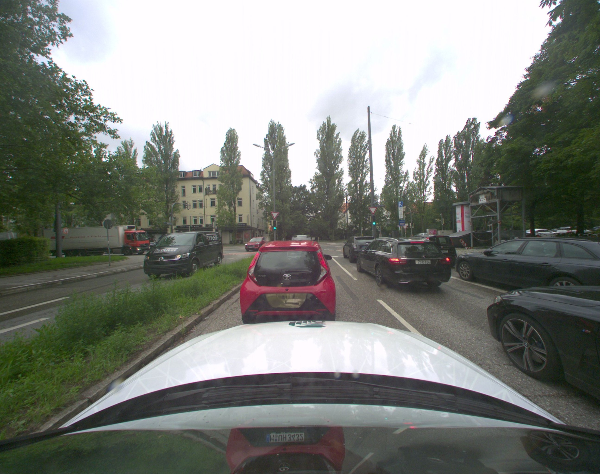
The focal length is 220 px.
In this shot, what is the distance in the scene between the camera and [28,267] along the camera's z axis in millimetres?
12831

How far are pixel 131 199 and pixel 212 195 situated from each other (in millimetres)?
47930

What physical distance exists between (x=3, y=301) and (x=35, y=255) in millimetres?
13124

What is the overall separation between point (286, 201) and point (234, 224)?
1316 cm

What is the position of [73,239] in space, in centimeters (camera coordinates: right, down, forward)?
(-2768, 43, 2699)

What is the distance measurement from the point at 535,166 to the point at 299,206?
56.4 m

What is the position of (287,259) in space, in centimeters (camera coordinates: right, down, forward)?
(-38, 52, 503)

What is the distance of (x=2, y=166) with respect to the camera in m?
10.6

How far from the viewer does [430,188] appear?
5860 centimetres

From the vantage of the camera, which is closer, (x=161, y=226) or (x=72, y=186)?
(x=72, y=186)

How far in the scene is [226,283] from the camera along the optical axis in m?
6.08

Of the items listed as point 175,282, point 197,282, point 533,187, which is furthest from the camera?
point 533,187

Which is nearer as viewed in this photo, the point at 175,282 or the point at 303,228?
the point at 175,282

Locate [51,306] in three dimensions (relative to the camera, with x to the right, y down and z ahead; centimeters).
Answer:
(-639, 177, 567)

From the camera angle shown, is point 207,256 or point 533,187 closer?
point 207,256

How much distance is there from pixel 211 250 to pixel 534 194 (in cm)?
2670

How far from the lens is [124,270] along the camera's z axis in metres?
12.3

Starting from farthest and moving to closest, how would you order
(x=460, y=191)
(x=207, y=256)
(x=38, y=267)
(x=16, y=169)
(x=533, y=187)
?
(x=460, y=191), (x=533, y=187), (x=38, y=267), (x=16, y=169), (x=207, y=256)

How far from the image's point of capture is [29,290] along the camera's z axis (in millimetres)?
8113

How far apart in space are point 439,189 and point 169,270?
65746mm

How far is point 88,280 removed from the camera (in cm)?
999

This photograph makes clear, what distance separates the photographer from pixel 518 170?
15.8m

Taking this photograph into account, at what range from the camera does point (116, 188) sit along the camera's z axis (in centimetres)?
1421
